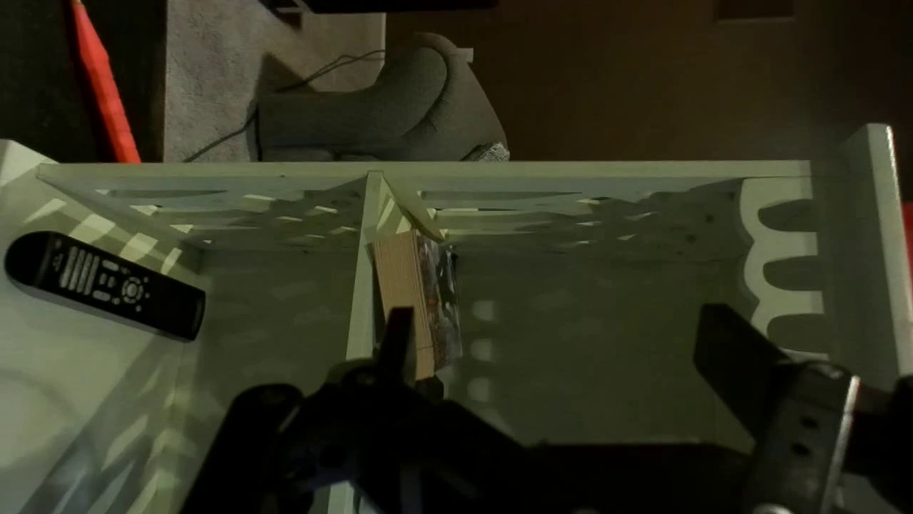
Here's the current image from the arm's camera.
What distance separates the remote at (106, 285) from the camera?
19.4 in
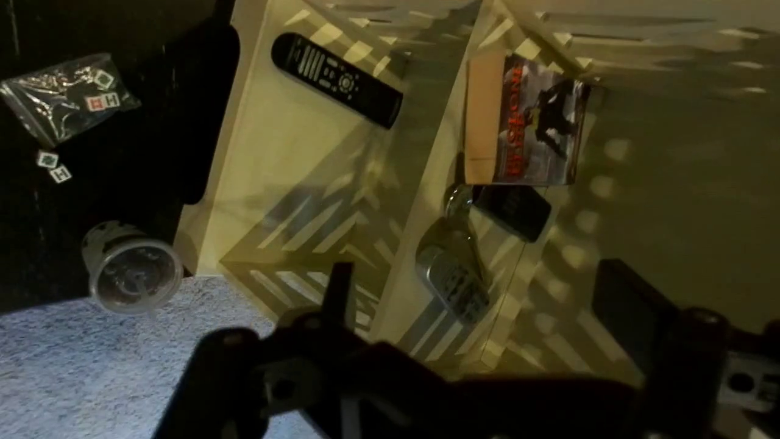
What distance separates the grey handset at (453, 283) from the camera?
17.2 in
